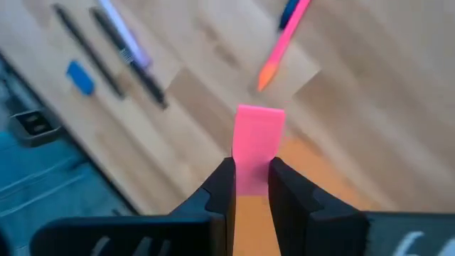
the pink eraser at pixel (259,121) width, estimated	2.0cm.
